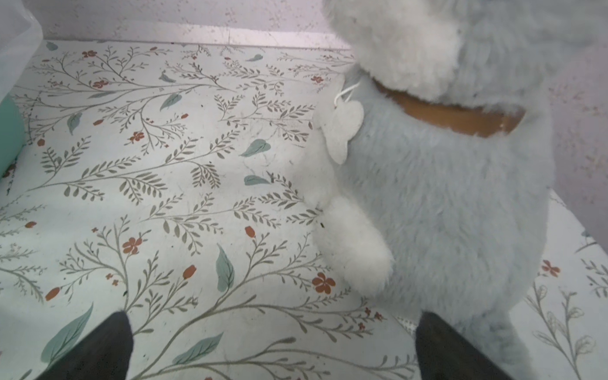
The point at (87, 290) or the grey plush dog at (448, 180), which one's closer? The grey plush dog at (448, 180).
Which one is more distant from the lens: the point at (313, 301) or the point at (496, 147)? The point at (313, 301) lies farther out.
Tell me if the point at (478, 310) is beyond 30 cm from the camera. no
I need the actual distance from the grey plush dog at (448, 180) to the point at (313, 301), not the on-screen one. The distance is about 11.2 cm.
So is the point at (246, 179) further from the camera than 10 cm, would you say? yes
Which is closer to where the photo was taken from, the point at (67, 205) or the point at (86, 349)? The point at (86, 349) is in front.
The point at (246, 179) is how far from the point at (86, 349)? Roughly 18.8 cm.
